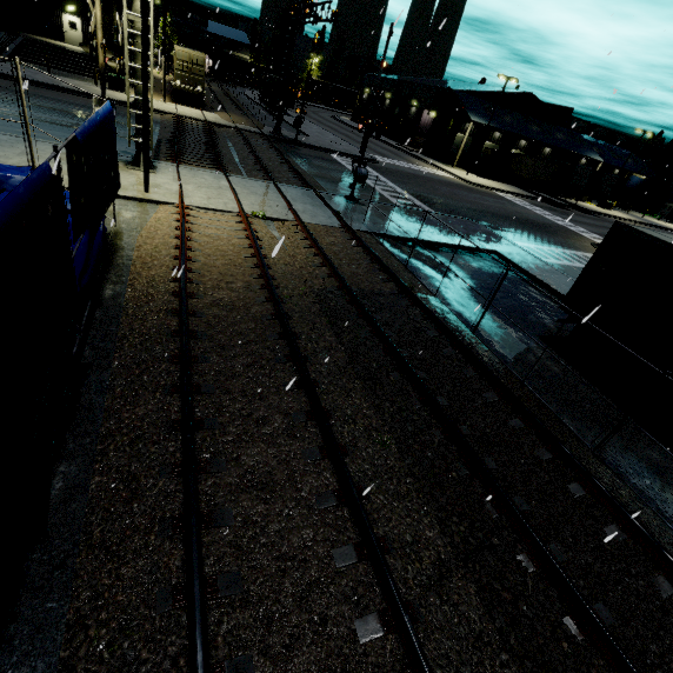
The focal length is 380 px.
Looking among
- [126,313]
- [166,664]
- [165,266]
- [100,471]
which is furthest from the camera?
[165,266]

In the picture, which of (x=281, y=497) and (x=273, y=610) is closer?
(x=273, y=610)

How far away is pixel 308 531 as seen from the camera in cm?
476

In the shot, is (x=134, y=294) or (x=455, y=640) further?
(x=134, y=294)

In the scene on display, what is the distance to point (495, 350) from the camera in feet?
34.4

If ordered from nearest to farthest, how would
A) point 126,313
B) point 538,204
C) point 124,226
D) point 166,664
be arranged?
1. point 166,664
2. point 126,313
3. point 124,226
4. point 538,204

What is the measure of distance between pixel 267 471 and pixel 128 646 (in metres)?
2.29

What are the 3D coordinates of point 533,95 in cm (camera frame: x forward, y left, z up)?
(5115, -2649, 3242)

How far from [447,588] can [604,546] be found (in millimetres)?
2918

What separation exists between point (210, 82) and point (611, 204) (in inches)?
2542

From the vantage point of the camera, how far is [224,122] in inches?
1202

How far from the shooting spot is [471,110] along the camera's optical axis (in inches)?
1796

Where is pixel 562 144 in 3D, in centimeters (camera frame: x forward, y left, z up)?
(5134, -3051, 2597)

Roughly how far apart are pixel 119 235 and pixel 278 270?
443 centimetres

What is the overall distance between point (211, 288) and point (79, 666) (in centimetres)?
696

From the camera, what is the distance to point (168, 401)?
229 inches

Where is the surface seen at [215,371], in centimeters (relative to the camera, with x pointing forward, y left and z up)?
(667, 215, -62)

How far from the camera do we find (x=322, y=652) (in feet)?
12.5

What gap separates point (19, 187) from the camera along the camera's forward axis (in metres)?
3.67

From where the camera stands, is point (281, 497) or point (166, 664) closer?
point (166, 664)

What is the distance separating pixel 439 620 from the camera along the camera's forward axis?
14.2ft

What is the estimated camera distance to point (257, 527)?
4.63m

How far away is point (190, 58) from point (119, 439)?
123 ft
